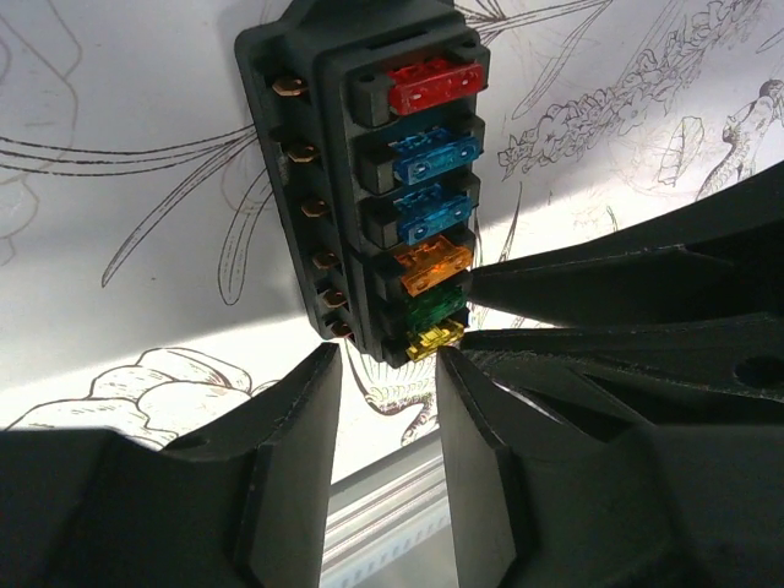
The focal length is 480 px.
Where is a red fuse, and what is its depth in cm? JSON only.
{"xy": [434, 82], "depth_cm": 9.0}
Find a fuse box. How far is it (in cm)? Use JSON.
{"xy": [363, 88], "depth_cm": 8.6}
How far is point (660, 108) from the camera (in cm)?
20.9
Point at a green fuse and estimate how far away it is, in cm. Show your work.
Location: (439, 303)
Edge pixels: (407, 319), (465, 292)
Apparent size = √((465 − 407)² + (319 − 292)²) = 64 px
Physical size ≈ 1.9 cm
Depth = focal length × physical size / apparent size = 480 × 1.9 / 64 = 14.2 cm
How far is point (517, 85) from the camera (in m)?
0.151
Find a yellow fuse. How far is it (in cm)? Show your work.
Location: (447, 331)
Edge pixels: (407, 350), (459, 324)
Apparent size = √((459 − 407)² + (350 − 324)²) = 58 px
Physical size ≈ 1.8 cm
Depth = focal length × physical size / apparent size = 480 × 1.8 / 58 = 14.9 cm
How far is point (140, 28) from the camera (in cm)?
8.8
